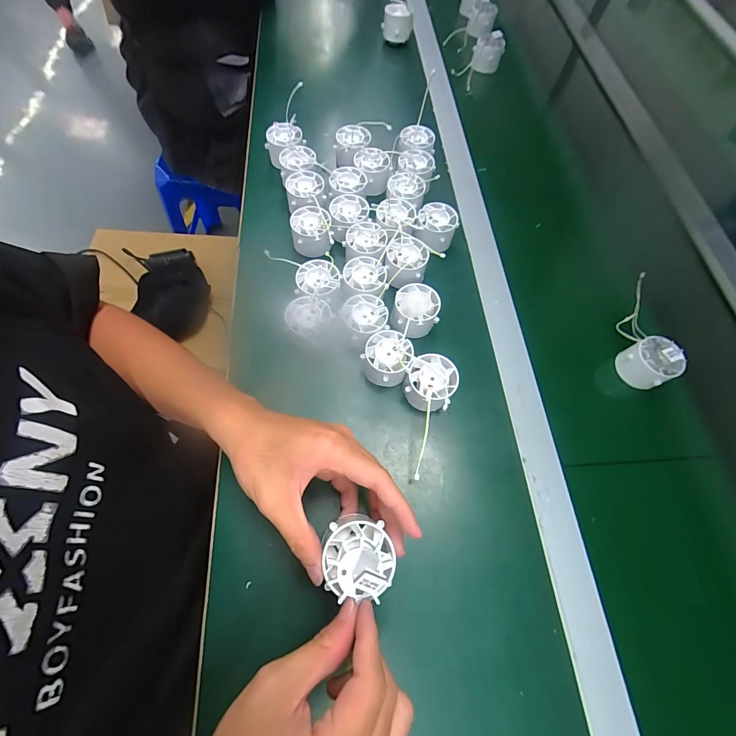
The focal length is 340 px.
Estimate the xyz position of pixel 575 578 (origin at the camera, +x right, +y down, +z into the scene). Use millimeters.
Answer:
(188, 192, 309)

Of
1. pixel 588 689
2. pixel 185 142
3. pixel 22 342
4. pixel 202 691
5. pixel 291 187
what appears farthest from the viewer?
pixel 185 142

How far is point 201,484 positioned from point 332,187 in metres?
0.381

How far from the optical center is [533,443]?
0.351 meters

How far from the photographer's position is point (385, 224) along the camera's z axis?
1.381 feet

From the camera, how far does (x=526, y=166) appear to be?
124.7cm

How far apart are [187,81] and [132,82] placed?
0.222 meters

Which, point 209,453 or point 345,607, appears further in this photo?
point 209,453

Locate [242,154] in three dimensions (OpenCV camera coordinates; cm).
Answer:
(-29.7, -49.7, 80.9)

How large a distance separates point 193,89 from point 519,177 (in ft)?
3.336

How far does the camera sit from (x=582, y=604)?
0.300 m

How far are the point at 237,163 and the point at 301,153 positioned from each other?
46.7cm

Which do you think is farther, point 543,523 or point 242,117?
point 242,117

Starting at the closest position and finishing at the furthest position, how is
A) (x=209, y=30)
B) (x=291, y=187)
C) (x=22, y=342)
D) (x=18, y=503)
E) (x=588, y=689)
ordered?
(x=18, y=503) < (x=22, y=342) < (x=588, y=689) < (x=291, y=187) < (x=209, y=30)

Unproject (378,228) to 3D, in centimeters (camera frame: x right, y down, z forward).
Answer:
(1.1, -16.6, 41.7)

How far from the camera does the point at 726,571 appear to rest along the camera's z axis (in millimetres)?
381

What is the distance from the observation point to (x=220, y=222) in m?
1.345

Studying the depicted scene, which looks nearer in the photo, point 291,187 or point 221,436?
point 221,436

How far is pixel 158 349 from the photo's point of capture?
31.1cm

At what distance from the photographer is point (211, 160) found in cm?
83.1

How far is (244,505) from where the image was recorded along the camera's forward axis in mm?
305

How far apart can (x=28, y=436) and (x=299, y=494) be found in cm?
15.8

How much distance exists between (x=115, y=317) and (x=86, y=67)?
8.468 feet
